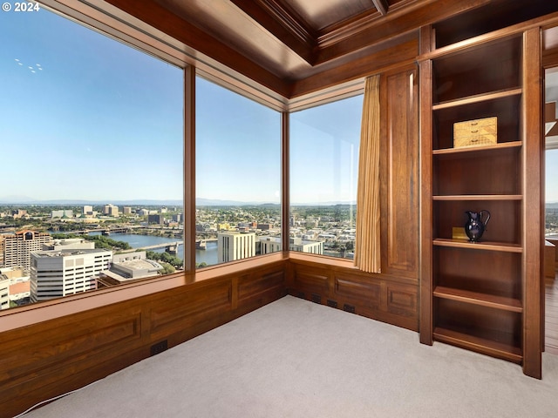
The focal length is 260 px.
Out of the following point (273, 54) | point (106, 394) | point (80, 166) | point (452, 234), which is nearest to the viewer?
point (106, 394)

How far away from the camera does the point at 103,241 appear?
2076 millimetres

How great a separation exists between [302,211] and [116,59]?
8.75 feet

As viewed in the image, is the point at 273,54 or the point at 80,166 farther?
the point at 273,54

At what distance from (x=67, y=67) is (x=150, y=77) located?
2.17 feet

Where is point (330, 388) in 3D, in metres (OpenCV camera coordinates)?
(0.35, 1.20, 1.72)

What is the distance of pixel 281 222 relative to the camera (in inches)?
152

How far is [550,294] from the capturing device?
322 cm

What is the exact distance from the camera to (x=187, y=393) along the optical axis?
1.68 metres

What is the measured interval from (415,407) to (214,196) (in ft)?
8.22

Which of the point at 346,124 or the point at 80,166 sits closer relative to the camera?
the point at 80,166

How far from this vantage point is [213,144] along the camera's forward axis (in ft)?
9.65

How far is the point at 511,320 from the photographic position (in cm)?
219

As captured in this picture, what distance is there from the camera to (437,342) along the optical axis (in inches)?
89.8

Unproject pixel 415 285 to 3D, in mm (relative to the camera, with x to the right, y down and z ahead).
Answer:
(1343, 751, 2543)

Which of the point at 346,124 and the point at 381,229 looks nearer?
the point at 381,229

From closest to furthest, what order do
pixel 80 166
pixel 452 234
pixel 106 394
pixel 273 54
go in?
pixel 106 394, pixel 80 166, pixel 452 234, pixel 273 54

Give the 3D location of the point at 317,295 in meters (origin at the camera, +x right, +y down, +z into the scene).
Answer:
(0.49, 1.09, 3.24)

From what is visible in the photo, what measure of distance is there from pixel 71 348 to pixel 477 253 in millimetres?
3254

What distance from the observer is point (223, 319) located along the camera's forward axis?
2.66 m

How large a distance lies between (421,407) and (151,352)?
6.46ft

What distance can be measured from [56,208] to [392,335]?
299 centimetres

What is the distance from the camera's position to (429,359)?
6.72 ft
